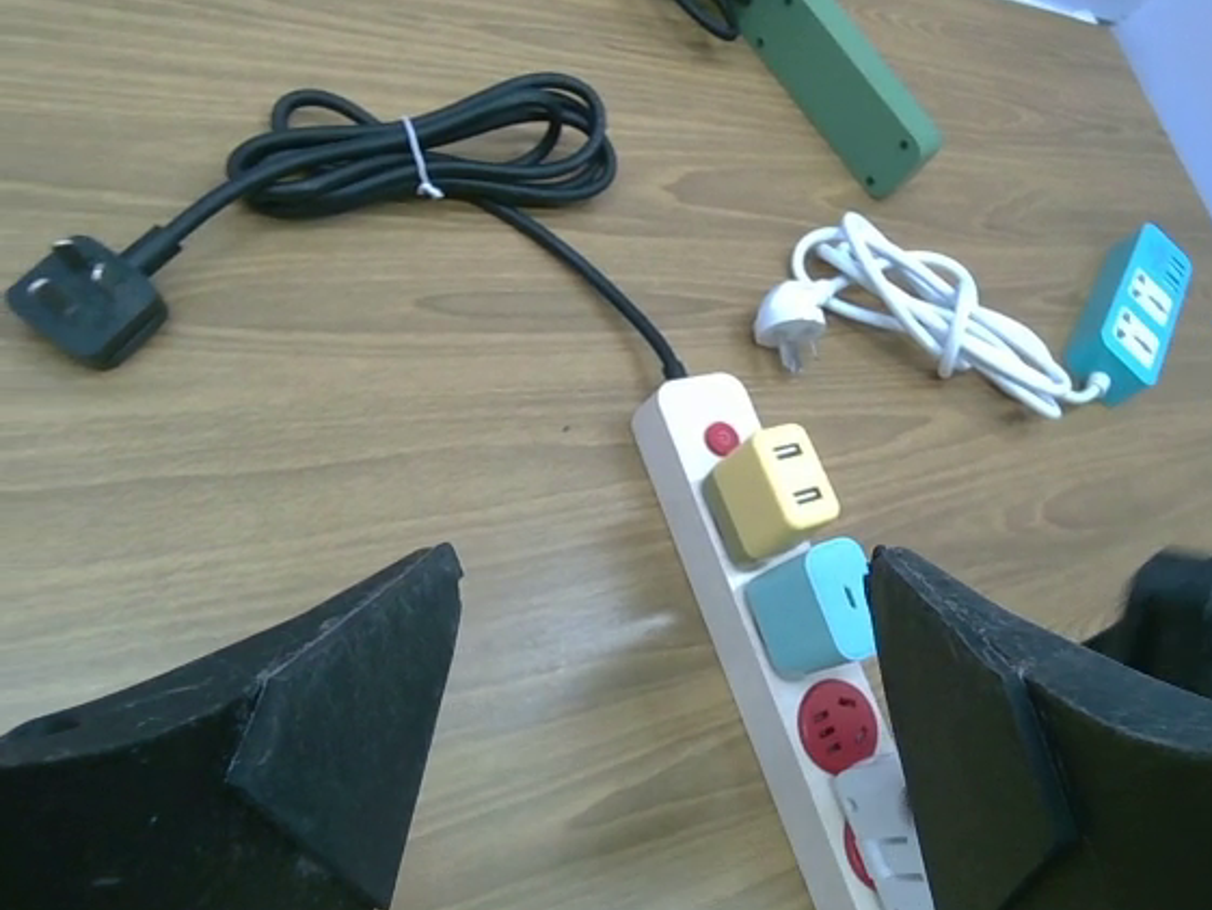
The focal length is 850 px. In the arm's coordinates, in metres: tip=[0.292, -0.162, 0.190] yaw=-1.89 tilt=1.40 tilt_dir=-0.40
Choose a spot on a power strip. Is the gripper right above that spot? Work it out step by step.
Power strip: at (871, 900)
Going straight down, the gripper lands at: (457, 740)
Error right in the image ≈ 0.153 m
Error up in the image ≈ -0.049 m
Image right, in the arm's axes = (cos(yaw), sin(yaw)) = (cos(-1.89), sin(-1.89)) = (-0.314, -0.949)
Image up, in the arm's axes = (-sin(yaw), cos(yaw)) = (0.949, -0.314)
Move = error right × image right + error up × image up = 0.153 × (-0.314, -0.949) + (-0.049) × (0.949, -0.314) = (-0.095, -0.130) m
Goal = tip + move = (0.292, -0.162) + (-0.095, -0.130) = (0.197, -0.292) m
Length of the move = √((-0.095)² + (-0.130)²) = 0.161 m
Lined up (within 0.02 m)? 0.161 ≥ 0.02, so no
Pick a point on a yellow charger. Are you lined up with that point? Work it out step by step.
Yellow charger: at (770, 496)
Going straight down, the gripper lands at: (457, 740)
Error right in the image ≈ 0.086 m
Error up in the image ≈ 0.080 m
Image right, in the arm's axes = (cos(yaw), sin(yaw)) = (cos(-1.89), sin(-1.89)) = (-0.314, -0.949)
Image up, in the arm's axes = (-sin(yaw), cos(yaw)) = (0.949, -0.314)
Move = error right × image right + error up × image up = 0.086 × (-0.314, -0.949) + 0.080 × (0.949, -0.314) = (0.049, -0.107) m
Goal = tip + move = (0.292, -0.162) + (0.049, -0.107) = (0.341, -0.269) m
Length of the move = √(0.049² + (-0.107)²) = 0.118 m
Lined up (within 0.02 m)? 0.118 ≥ 0.02, so no
